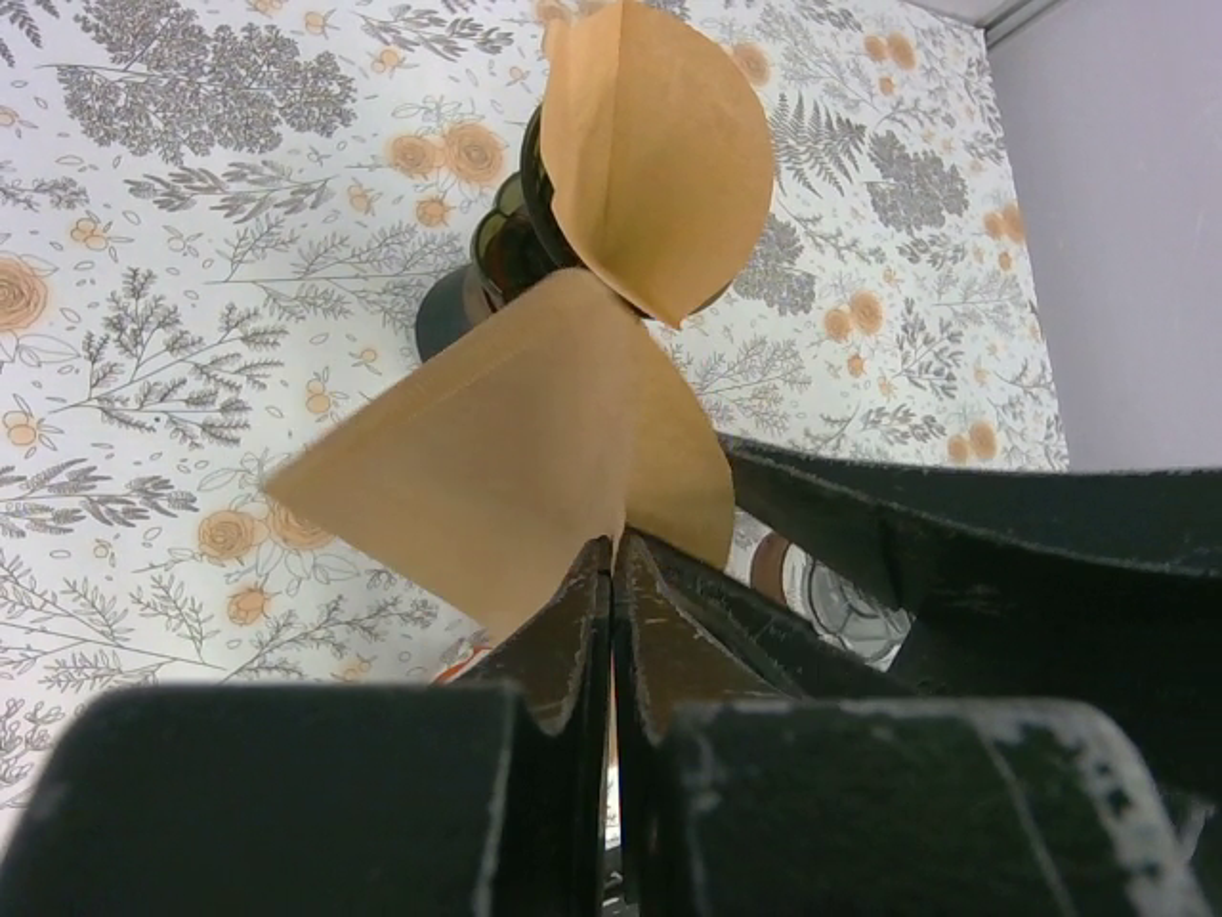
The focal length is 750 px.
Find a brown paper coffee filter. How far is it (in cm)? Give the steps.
Pixel: (655, 144)
Endpoints: (553, 183), (770, 139)
Apparent size = √((770 − 553)² + (183 − 139)²) = 221 px
True size ≈ 8.5 cm
Distance from the camera = focal length × true size ÷ apparent size = 750 × 8.5 ÷ 221 = 28.8 cm
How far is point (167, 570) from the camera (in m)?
0.384
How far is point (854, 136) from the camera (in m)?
0.699
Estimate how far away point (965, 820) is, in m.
0.030
